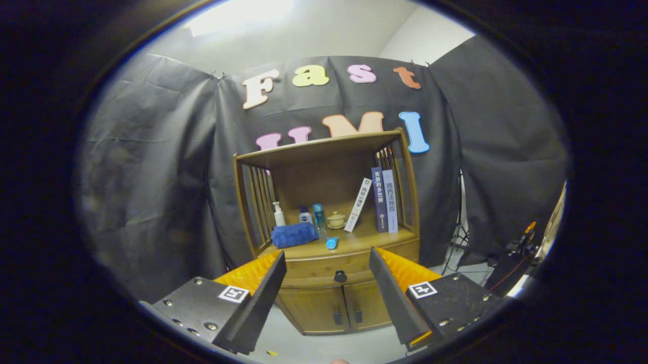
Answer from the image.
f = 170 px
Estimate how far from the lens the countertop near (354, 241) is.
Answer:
54.2 cm
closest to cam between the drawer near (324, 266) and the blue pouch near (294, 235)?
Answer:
the drawer
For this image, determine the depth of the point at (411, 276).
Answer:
8.6 cm
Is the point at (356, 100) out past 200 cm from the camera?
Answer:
no
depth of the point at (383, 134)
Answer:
48.2 cm
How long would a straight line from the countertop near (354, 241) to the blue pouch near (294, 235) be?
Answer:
21.3 cm
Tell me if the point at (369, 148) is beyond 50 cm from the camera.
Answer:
yes
